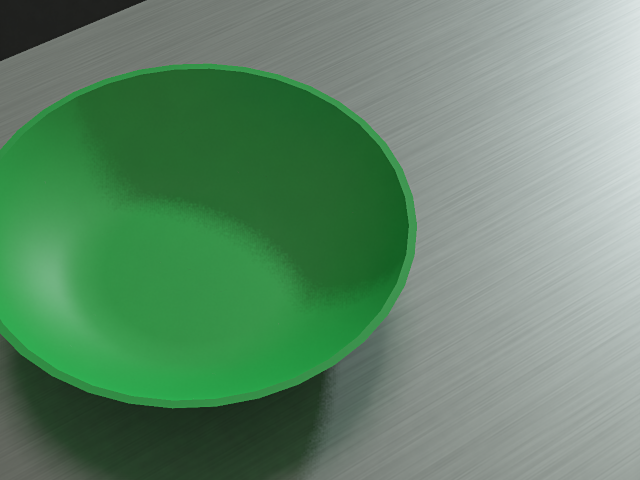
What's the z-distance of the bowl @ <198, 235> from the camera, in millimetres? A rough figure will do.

About 528 mm

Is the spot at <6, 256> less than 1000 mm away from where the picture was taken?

Yes

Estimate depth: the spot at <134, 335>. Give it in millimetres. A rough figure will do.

About 497 mm

